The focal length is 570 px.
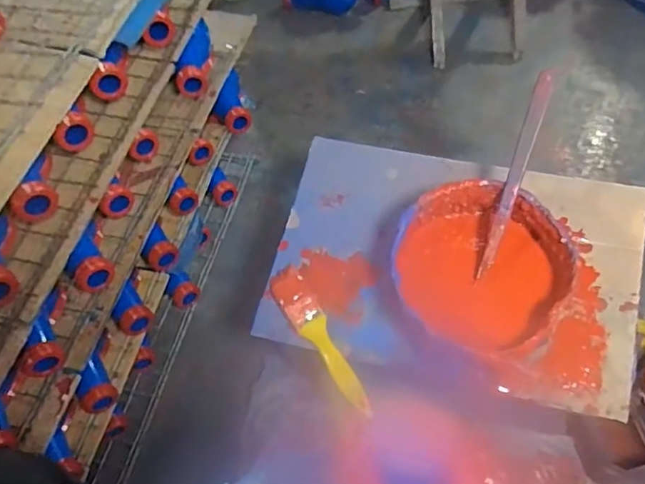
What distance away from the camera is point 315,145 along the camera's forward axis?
666 millimetres

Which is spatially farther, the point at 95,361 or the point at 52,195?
the point at 95,361

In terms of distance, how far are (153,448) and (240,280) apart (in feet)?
0.929

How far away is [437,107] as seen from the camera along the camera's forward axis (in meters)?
1.056

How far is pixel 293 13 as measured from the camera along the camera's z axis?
126.4 centimetres

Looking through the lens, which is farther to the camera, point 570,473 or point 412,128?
point 412,128

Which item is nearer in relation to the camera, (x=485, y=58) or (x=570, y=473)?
(x=570, y=473)

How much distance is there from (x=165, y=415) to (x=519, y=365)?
1.690 feet

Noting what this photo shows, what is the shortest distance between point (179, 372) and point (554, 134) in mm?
751

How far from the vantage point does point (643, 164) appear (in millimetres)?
934

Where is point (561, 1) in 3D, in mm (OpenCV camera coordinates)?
(505, -504, 1193)

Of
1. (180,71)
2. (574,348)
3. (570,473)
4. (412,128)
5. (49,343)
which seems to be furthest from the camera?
(412,128)

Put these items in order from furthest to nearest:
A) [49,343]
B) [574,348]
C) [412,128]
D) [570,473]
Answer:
[412,128] → [570,473] → [49,343] → [574,348]

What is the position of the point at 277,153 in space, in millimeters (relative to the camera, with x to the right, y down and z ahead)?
(-80, -159, 1050)

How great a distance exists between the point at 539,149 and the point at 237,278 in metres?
0.567

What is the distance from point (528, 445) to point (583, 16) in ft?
2.958

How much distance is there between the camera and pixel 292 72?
1.174 meters

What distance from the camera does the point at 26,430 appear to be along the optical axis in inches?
23.93

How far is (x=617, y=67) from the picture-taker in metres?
1.064

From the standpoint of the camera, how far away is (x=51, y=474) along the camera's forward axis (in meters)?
0.355

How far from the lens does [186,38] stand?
2.562 feet

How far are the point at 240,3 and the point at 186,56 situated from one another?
594 millimetres

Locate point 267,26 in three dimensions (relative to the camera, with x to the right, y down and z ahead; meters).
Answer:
(-0.115, -0.459, 1.254)
